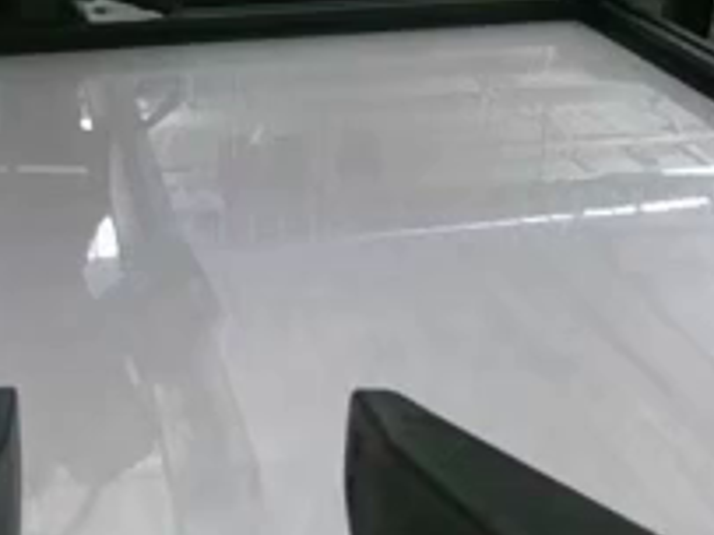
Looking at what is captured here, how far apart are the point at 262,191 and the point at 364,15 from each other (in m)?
0.278

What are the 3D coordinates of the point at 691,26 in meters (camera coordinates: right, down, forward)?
(0.216, -0.163, 0.834)

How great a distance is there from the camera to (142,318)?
0.428 meters

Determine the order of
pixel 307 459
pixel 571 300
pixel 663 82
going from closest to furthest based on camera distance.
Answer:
pixel 307 459 → pixel 571 300 → pixel 663 82

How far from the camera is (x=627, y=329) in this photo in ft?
1.461

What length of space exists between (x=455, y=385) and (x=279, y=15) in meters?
0.419

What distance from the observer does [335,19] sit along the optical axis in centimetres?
77.2

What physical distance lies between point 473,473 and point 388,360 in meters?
0.323

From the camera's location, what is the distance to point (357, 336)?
0.426 metres

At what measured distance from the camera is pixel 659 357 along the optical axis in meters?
0.429

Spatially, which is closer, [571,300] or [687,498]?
[687,498]

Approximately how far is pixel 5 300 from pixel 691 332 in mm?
252

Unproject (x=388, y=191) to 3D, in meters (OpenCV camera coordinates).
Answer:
(0.012, -0.035, 0.543)

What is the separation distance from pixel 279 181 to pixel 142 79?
16.8 centimetres

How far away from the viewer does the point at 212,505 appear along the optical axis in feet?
1.104

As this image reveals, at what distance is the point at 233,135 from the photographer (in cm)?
59.9

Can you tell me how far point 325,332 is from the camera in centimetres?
42.7

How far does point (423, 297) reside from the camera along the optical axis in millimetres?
457

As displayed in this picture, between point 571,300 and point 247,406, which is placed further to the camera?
point 571,300

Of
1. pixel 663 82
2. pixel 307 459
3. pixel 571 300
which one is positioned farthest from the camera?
pixel 663 82

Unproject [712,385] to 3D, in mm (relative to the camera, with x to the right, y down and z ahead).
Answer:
(113, 39, 416)

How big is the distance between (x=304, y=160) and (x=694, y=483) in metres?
0.267

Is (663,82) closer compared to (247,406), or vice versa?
(247,406)
